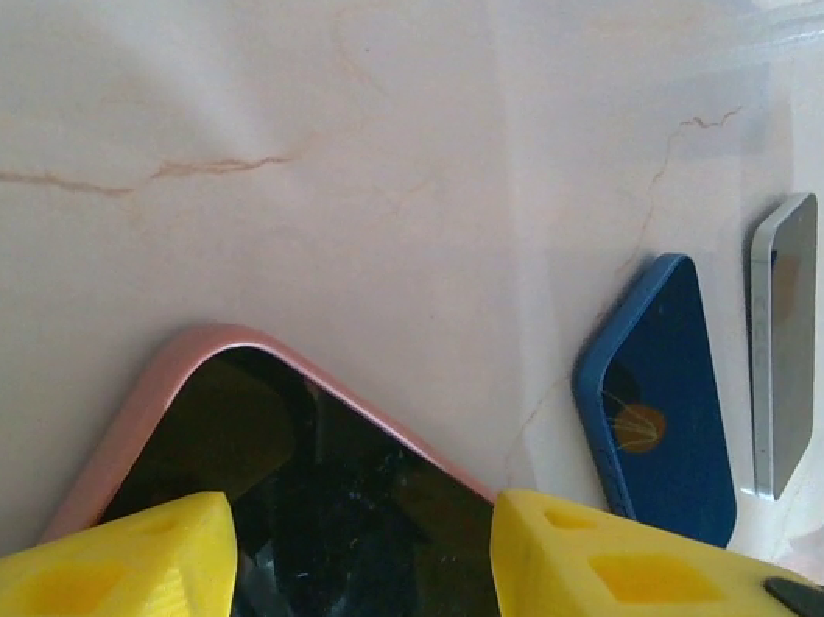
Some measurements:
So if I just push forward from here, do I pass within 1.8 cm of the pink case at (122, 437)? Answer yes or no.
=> No.
